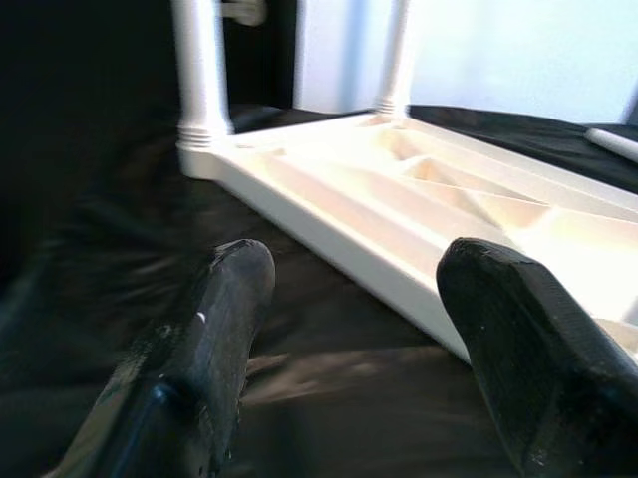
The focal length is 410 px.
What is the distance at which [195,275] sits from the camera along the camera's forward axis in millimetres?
76

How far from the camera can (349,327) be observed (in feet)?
0.928

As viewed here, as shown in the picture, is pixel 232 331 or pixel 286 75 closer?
pixel 232 331

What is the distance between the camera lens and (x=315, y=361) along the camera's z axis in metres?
0.254

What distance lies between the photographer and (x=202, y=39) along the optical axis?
39.9cm

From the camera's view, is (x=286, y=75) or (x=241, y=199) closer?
(x=241, y=199)

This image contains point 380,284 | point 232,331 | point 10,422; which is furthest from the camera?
point 380,284

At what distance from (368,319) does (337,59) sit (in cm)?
65.1

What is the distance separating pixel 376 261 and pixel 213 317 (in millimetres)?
251

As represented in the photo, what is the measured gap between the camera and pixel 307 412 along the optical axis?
0.732 feet

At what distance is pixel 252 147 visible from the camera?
483 millimetres

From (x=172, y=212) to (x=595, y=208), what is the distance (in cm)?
45.6

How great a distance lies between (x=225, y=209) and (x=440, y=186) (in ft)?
0.752

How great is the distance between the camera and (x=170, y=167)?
0.471 m

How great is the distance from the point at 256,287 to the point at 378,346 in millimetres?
197

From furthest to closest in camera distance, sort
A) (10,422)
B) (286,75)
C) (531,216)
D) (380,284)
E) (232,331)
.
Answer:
(286,75)
(531,216)
(380,284)
(10,422)
(232,331)

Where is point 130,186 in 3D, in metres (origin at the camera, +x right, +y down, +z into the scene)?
(-0.204, -0.055, 0.422)

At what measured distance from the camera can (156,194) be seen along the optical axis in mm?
416

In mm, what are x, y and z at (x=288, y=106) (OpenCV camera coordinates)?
(-74, -273, 831)

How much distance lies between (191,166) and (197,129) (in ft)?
0.138

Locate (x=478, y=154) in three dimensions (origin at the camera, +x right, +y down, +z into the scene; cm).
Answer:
(21.3, -11.6, 55.8)

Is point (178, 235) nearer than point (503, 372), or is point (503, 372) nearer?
point (503, 372)

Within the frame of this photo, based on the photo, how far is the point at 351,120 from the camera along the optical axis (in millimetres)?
626
